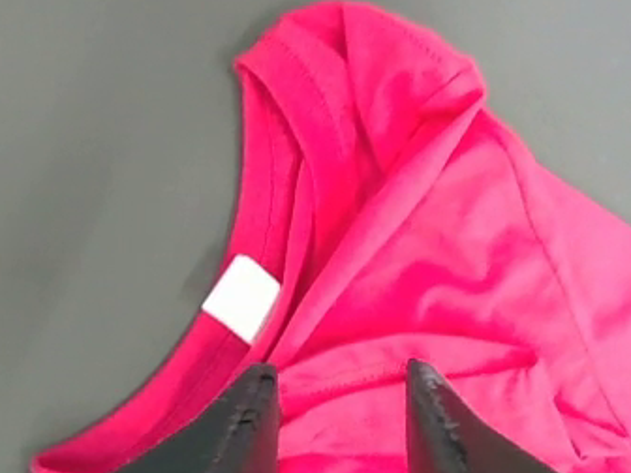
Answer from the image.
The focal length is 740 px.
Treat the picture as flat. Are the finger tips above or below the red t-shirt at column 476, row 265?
Below.

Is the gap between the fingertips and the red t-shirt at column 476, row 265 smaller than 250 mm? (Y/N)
Y.

